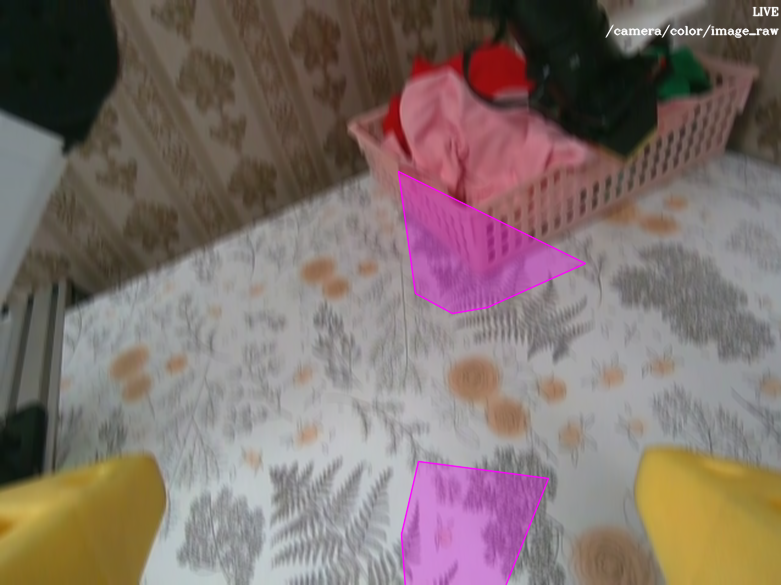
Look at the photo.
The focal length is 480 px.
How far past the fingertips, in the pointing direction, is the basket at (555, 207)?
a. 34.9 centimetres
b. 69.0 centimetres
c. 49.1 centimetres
a. 34.9 centimetres
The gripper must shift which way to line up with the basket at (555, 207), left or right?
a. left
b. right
b. right
